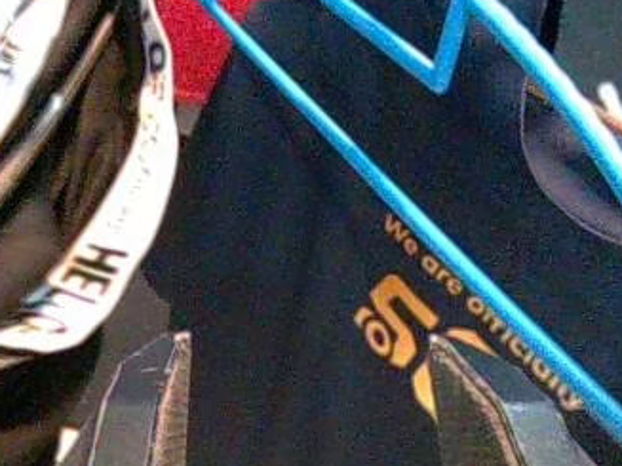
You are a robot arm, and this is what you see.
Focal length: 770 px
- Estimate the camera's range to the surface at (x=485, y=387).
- I'd estimate 4in.
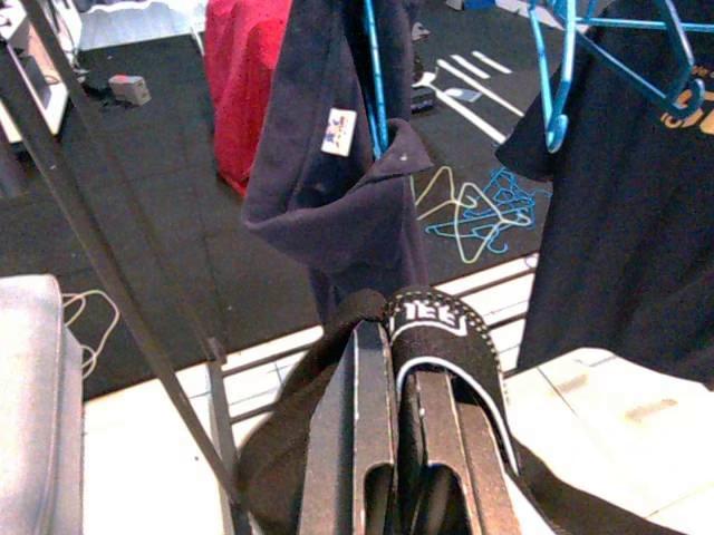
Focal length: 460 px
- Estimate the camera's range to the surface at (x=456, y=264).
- I'd estimate 51in.
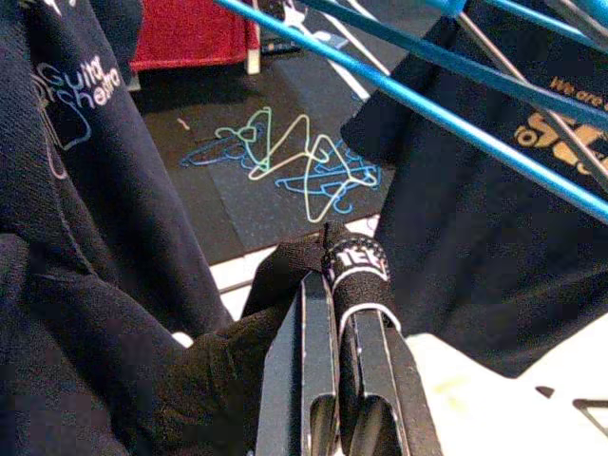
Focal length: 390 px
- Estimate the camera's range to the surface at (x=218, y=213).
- I'd estimate 45in.
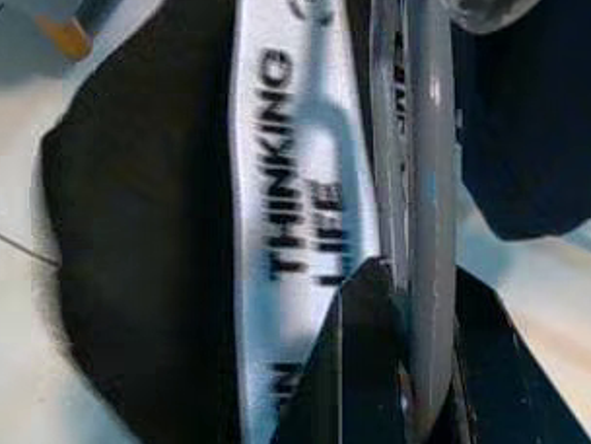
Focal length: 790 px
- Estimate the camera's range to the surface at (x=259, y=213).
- I'd estimate 5in.
